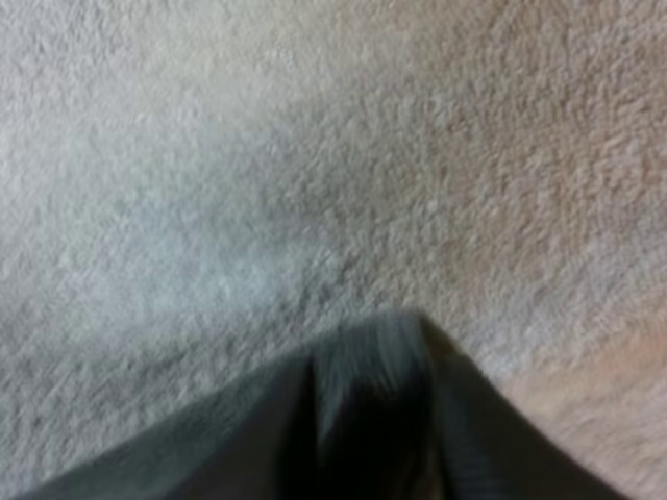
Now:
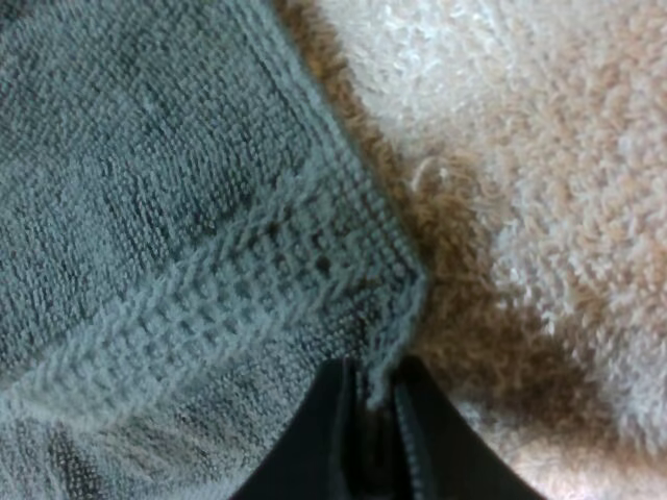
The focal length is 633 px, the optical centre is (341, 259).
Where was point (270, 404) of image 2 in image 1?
out of view
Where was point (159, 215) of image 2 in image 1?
out of view
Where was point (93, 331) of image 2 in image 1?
out of view
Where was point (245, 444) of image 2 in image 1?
out of view
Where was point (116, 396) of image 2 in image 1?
out of view
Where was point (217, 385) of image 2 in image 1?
out of view
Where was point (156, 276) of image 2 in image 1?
out of view
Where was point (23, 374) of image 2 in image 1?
out of view
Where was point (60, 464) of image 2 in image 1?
out of view
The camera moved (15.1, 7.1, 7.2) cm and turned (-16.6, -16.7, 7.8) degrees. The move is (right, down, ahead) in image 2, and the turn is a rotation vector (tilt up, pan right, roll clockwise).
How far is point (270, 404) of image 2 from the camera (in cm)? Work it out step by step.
Same point in image 1: out of view, so can't triangulate
Estimated depth ≈ 14.3 cm
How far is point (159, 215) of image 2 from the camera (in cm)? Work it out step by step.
Same point in image 1: out of view, so can't triangulate
Estimated depth ≈ 13.8 cm
